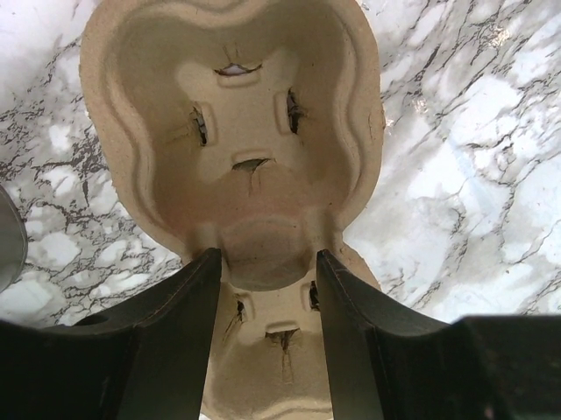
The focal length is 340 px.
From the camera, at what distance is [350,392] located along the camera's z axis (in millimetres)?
78

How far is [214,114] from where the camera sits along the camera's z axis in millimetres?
164

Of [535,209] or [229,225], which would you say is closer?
[229,225]

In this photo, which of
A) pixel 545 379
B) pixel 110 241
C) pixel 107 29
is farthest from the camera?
pixel 110 241

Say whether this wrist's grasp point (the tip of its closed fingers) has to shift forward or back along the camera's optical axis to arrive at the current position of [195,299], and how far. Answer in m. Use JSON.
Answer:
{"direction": "back", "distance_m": 0.047}

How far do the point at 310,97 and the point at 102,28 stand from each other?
8.2cm

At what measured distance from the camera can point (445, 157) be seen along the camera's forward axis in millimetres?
205

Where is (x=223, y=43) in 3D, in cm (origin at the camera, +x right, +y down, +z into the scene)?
(-2.3, -6.6, 13.3)

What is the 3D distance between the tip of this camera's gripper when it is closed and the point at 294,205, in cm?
2.6

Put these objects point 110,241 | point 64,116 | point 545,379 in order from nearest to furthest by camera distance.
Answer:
point 545,379
point 64,116
point 110,241

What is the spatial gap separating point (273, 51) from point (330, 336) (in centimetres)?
11.7

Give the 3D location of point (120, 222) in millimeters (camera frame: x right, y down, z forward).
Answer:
(-97, 5, 205)

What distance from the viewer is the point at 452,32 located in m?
0.18

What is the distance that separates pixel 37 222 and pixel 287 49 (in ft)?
0.57

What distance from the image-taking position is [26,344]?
0.134 feet

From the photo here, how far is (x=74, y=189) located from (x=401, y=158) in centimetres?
19.1

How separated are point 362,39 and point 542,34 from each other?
13.3 cm

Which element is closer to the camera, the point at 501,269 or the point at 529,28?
the point at 529,28

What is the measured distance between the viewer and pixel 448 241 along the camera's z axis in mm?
228

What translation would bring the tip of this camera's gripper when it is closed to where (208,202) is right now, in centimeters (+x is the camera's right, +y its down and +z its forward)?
(-2.8, -2.4, 1.0)

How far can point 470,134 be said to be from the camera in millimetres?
201

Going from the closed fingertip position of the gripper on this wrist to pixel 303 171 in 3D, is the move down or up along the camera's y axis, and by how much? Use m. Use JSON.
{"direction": "up", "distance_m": 0.039}

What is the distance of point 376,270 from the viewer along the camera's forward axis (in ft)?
0.76

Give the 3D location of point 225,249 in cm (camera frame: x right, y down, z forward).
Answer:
(-2.4, 1.5, 14.5)

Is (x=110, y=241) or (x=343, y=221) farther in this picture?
(x=110, y=241)

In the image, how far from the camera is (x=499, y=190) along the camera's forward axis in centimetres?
21.6

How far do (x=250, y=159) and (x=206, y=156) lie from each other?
2.2cm
